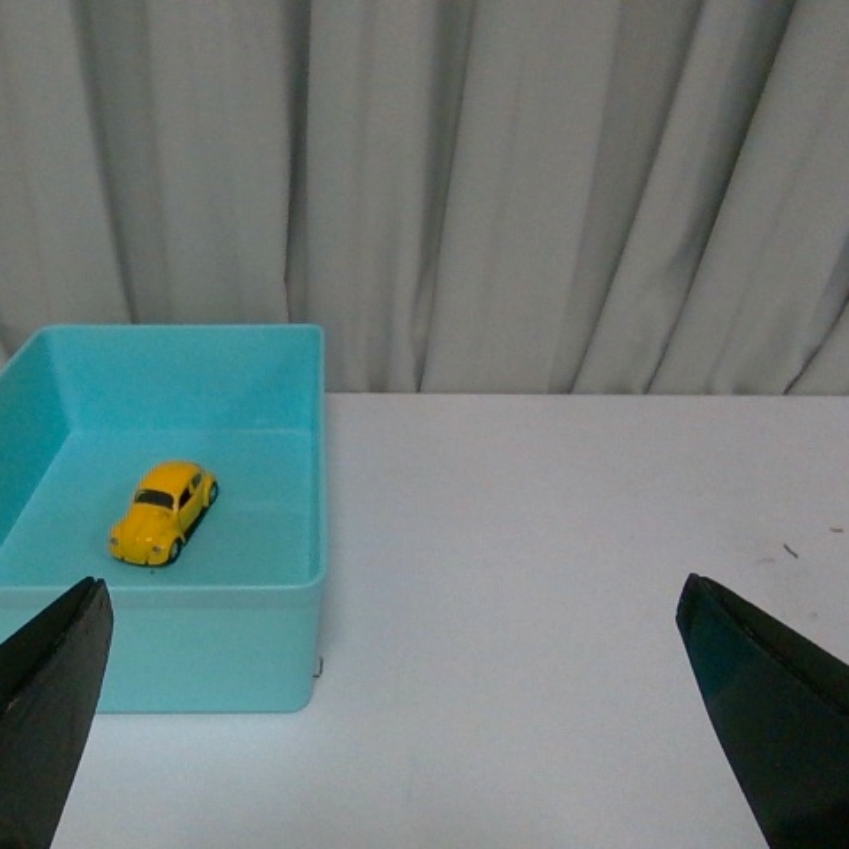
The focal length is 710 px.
<question>Tell me which way, left or right, the TCP should go for the toy at (163,513).</question>
<answer>left</answer>
<question>Find the distance between the toy at (163,513) and the camera.</question>
<answer>approximately 45.7cm</answer>
